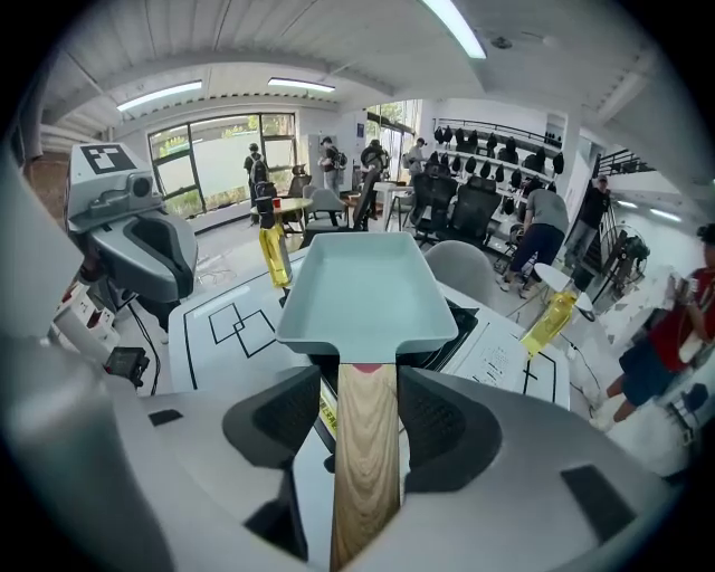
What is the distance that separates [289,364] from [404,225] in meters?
3.074

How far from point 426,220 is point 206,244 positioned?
375.2cm

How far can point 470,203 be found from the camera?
1688 mm

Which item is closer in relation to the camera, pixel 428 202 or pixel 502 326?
pixel 502 326

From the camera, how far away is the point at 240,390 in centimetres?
20.4

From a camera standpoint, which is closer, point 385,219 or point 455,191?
point 455,191

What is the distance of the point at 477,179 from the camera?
1574 millimetres

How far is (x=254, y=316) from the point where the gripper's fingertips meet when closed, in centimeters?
30.1

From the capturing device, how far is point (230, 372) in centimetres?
22.4

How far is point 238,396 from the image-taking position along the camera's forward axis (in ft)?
0.645

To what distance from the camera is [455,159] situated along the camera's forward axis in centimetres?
204.6

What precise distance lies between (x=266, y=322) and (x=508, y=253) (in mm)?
3066

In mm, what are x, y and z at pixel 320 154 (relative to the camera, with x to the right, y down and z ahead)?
(-955, -3207, 3498)

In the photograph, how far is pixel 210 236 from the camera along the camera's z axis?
2.770 metres

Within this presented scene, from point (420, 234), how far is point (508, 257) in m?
1.464

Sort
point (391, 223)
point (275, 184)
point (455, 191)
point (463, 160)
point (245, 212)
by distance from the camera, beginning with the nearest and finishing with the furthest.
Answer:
point (455, 191), point (463, 160), point (391, 223), point (245, 212), point (275, 184)

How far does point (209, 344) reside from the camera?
0.844ft

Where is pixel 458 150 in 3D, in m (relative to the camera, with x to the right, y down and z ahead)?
(1.547, -2.096, 1.983)

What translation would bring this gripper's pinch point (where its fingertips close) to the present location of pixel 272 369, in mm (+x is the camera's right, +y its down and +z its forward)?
(-132, 82, 131)

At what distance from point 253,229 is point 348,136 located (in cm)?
377.1

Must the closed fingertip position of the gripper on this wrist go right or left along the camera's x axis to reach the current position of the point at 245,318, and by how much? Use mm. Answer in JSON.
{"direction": "left", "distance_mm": 232}

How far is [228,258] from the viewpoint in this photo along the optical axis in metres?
2.067

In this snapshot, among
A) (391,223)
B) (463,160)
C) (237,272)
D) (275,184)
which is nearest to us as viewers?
(237,272)

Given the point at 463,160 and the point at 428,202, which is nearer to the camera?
the point at 428,202

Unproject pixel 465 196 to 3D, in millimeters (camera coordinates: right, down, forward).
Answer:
(1277, -1071, 1698)

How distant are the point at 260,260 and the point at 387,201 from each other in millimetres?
2078

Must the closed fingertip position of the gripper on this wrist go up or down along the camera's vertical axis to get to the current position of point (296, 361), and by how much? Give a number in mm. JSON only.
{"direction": "down", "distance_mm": 71}
